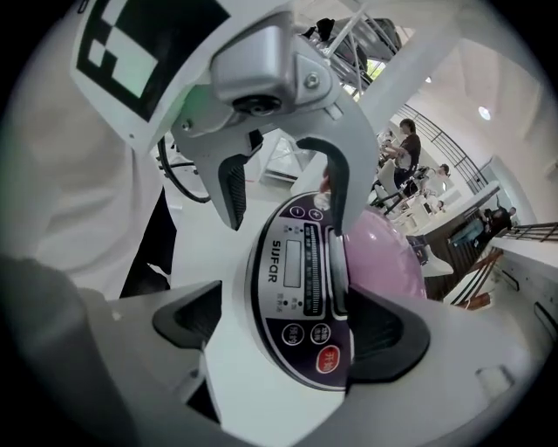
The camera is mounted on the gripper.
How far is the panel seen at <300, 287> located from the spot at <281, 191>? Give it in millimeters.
1760 mm.
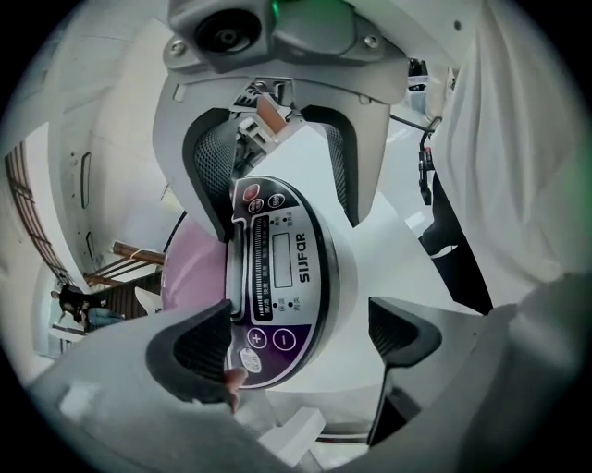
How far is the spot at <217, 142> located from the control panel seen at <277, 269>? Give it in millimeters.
111 mm.
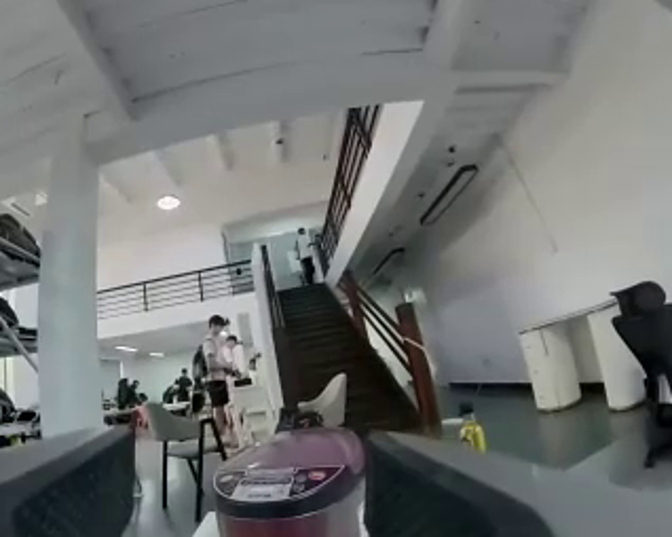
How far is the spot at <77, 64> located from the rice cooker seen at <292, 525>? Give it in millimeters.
1958 mm.
